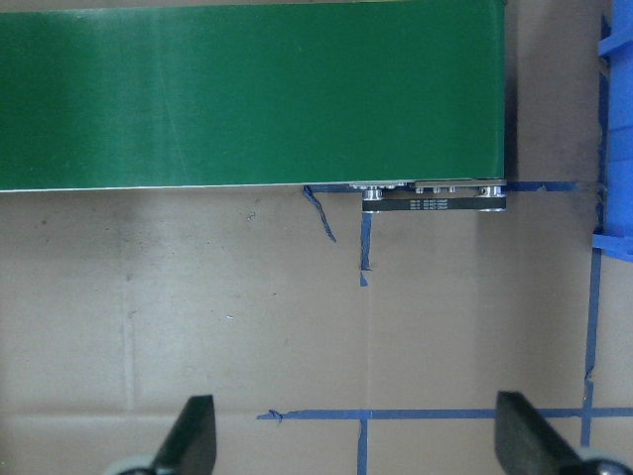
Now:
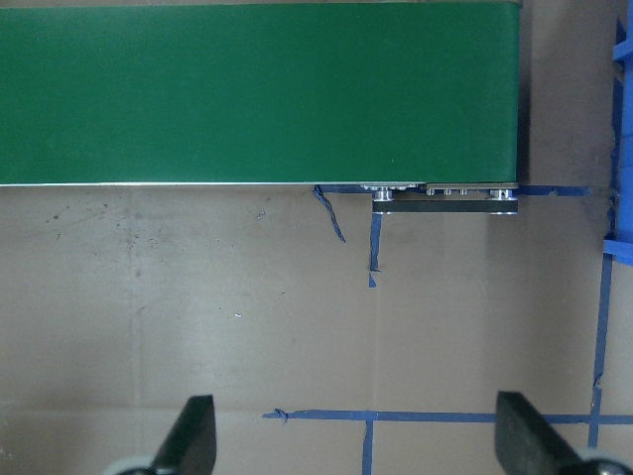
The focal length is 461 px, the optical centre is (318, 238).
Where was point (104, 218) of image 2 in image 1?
[93, 222]
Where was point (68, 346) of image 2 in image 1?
[59, 352]
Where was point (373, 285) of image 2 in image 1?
[365, 284]
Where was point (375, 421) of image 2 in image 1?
[369, 420]
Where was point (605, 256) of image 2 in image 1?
[594, 250]
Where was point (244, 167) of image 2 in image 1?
[233, 168]
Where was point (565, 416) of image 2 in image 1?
[557, 411]
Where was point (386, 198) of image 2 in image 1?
[375, 197]
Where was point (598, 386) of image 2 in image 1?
[590, 379]
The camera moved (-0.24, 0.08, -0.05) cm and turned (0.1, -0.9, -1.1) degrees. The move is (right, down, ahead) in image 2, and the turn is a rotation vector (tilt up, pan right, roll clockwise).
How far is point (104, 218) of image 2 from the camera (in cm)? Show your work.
In image 1: (93, 222)
Lens distortion: small
With the camera's turn undone = (93, 222) rotated by (-0.1, 0.9, 1.1) degrees = (102, 219)
Parallax in x = 102 - 104 = -2 px, too small to triangulate
Estimated depth: about 47.5 cm
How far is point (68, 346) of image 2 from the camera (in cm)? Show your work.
In image 1: (59, 352)
Lens distortion: small
With the camera's turn undone = (59, 352) rotated by (-0.1, 0.9, 1.1) degrees = (66, 347)
Parallax in x = 66 - 68 = -2 px, too small to triangulate
Estimated depth: about 48.8 cm
